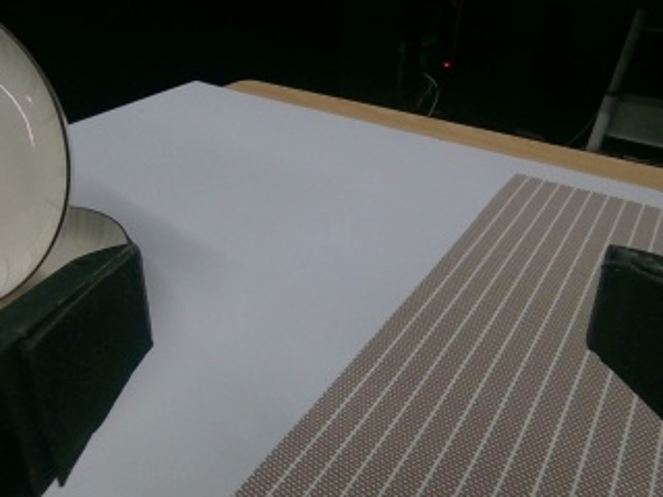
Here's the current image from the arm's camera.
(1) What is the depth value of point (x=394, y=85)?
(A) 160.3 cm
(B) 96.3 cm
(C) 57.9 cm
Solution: A
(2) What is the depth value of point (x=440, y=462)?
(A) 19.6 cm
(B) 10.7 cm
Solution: A
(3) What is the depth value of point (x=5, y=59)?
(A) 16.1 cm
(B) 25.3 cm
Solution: B
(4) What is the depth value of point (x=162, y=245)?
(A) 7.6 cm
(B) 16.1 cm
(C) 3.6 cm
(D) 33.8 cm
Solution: D
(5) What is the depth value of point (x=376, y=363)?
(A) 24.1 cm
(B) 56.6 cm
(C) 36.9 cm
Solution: A
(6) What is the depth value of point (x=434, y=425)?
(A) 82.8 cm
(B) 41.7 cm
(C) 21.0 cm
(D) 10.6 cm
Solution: C
